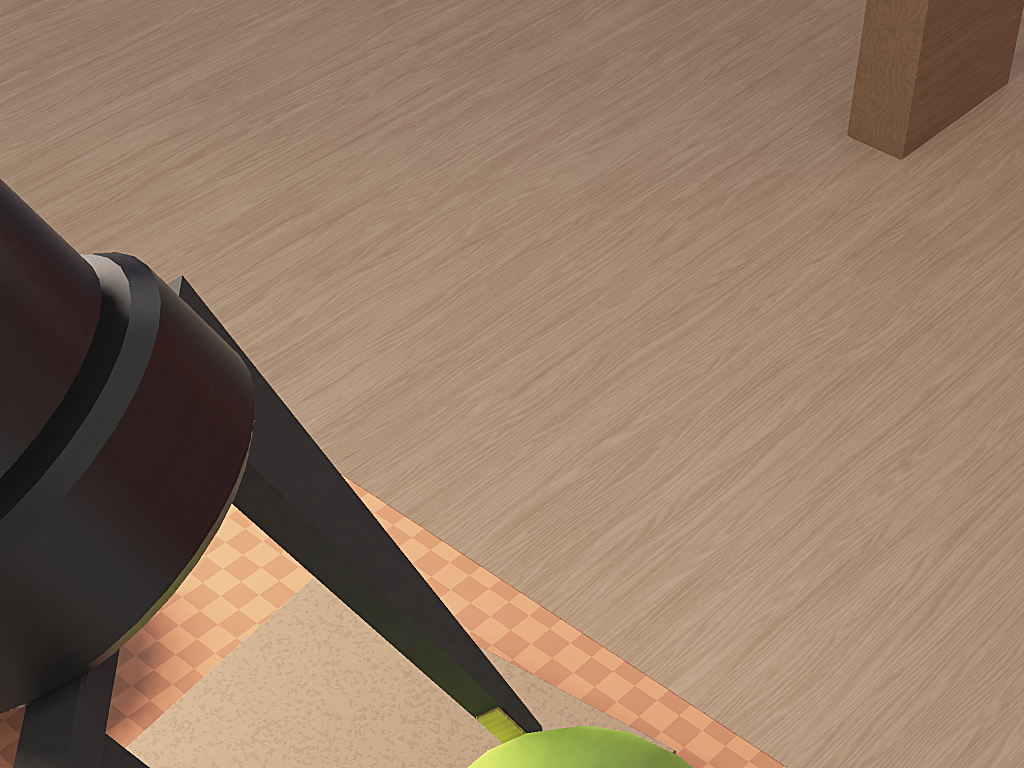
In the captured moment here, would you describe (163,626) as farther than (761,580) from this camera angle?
No

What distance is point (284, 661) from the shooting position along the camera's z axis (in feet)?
2.744

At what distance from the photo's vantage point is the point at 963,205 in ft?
9.096

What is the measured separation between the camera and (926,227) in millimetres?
2729

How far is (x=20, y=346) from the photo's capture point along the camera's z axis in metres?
0.252

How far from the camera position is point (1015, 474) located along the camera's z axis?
2329 mm

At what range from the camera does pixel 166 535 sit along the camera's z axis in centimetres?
26.2

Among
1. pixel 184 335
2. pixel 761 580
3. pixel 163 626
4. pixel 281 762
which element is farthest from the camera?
pixel 761 580

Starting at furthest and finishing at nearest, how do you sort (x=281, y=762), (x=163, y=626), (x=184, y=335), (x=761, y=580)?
(x=761, y=580) → (x=163, y=626) → (x=281, y=762) → (x=184, y=335)

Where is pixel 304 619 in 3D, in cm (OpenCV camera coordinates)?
(-9.2, 10.5, 85.6)

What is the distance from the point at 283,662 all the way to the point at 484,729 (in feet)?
0.312

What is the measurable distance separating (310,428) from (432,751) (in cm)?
159.6

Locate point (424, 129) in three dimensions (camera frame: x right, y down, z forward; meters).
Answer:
(-0.132, -0.385, 2.911)

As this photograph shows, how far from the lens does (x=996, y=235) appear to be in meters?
2.716

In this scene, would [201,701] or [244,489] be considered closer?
[244,489]

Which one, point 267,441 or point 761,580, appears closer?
point 267,441

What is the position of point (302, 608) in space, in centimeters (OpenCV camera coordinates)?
(-9.4, 10.1, 86.1)

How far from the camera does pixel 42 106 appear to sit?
294.8cm

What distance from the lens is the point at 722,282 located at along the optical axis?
2622 millimetres

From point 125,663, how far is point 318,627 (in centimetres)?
9.1

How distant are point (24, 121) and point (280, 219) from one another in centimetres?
48.2

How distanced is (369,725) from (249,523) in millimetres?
162

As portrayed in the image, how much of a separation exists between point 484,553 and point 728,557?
281mm
